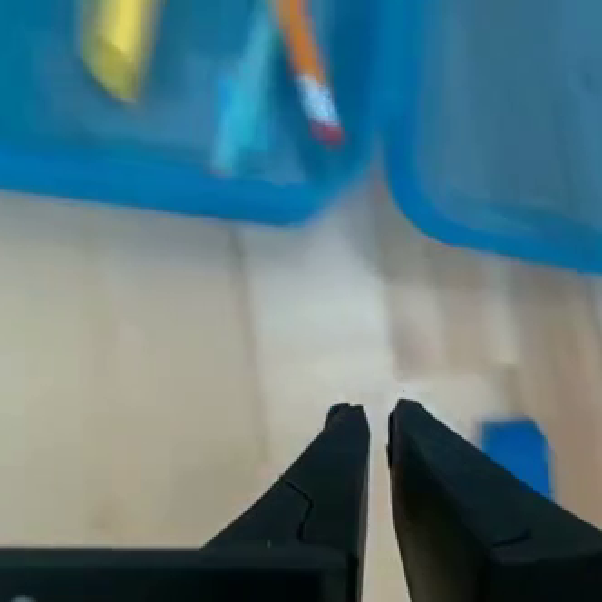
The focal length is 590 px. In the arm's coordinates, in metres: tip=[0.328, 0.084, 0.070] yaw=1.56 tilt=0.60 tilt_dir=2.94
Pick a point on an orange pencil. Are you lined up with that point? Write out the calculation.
Orange pencil: pixel (318, 100)
Where the gripper would land, going straight down: (324, 444)
Gap right in the image: about -0.005 m
Gap up in the image: about 0.109 m
Image right, in the arm's axes = (cos(yaw), sin(yaw)) = (cos(1.56), sin(1.56)) = (0.011, 1.000)
Image up, in the arm's axes = (-sin(yaw), cos(yaw)) = (-1.000, 0.011)
Move = gap right * image right + gap up * image up = -0.005 * (0.011, 1.000) + 0.109 * (-1.000, 0.011) = (-0.109, -0.004) m
New position = tip + move = (0.328, 0.084) + (-0.109, -0.004) = (0.219, 0.080) m
Distance to move = sqrt((-0.109)^2 + (-0.004)^2) = 0.109 m
Lined up (within 0.02 m)? 0.109 >= 0.02, so no
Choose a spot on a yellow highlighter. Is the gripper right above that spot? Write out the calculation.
Yellow highlighter: pixel (116, 48)
Where the gripper would land, going straight down: (324, 444)
Gap right in the image: about -0.068 m
Gap up in the image: about 0.119 m
Image right, in the arm's axes = (cos(yaw), sin(yaw)) = (cos(1.56), sin(1.56)) = (0.011, 1.000)
Image up, in the arm's axes = (-sin(yaw), cos(yaw)) = (-1.000, 0.011)
Move = gap right * image right + gap up * image up = -0.068 * (0.011, 1.000) + 0.119 * (-1.000, 0.011) = (-0.120, -0.067) m
New position = tip + move = (0.328, 0.084) + (-0.120, -0.067) = (0.208, 0.017) m
Distance to move = sqrt((-0.120)^2 + (-0.067)^2) = 0.137 m
Lined up (within 0.02 m)? 0.137 >= 0.02, so no
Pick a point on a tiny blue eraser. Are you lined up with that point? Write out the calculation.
Tiny blue eraser: pixel (515, 445)
Where the gripper would land, going straight down: (324, 444)
Gap right in the image: about 0.063 m
Gap up in the image: about 0.001 m
Image right, in the arm's axes = (cos(yaw), sin(yaw)) = (cos(1.56), sin(1.56)) = (0.011, 1.000)
Image up, in the arm's axes = (-sin(yaw), cos(yaw)) = (-1.000, 0.011)
Move = gap right * image right + gap up * image up = 0.063 * (0.011, 1.000) + 0.001 * (-1.000, 0.011) = (0.000, 0.063) m
New position = tip + move = (0.328, 0.084) + (0.000, 0.063) = (0.328, 0.147) m
Distance to move = sqrt(0.000^2 + 0.063^2) = 0.063 m
Lined up (within 0.02 m)? 0.063 >= 0.02, so no
